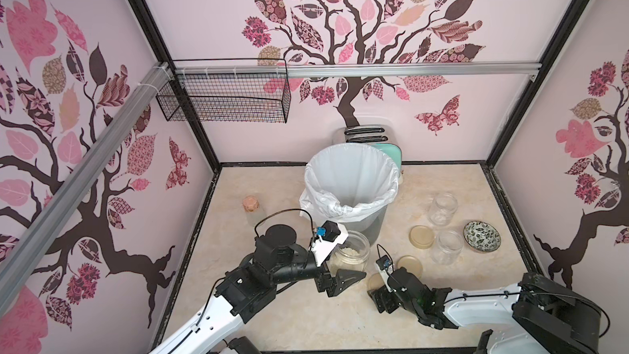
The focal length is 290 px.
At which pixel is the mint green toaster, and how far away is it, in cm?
(383, 137), 107.6 cm
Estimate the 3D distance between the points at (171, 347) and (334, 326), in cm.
47.8
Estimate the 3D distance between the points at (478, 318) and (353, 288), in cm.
40.8
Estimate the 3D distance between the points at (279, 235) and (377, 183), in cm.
44.7
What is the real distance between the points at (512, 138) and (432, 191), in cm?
37.6
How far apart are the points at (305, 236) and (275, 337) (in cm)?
32.7
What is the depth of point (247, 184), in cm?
117.2
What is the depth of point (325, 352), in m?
0.792
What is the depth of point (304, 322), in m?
0.835
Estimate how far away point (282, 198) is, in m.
1.127
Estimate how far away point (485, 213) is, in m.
1.080
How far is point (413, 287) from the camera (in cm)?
67.5
